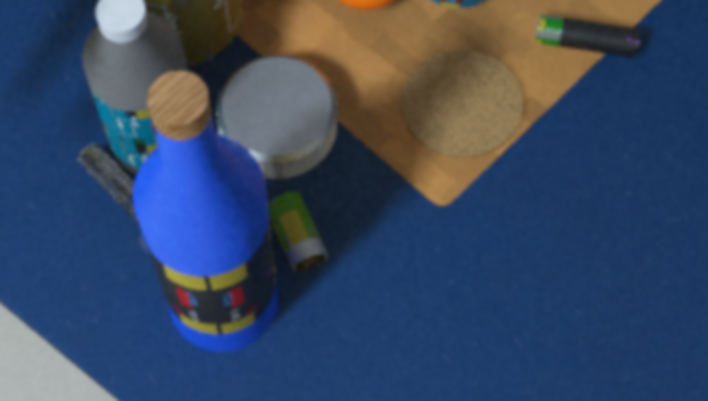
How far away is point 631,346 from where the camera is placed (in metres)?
0.935

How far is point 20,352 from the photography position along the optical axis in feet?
6.047

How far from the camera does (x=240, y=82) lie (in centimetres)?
97.0

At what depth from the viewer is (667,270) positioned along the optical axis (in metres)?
0.957

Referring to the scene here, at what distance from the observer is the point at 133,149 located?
36.93 inches

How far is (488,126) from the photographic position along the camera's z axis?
99.3 centimetres

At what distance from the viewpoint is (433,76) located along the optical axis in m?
1.008

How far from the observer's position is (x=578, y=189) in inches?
38.57

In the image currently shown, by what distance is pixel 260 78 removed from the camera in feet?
3.186
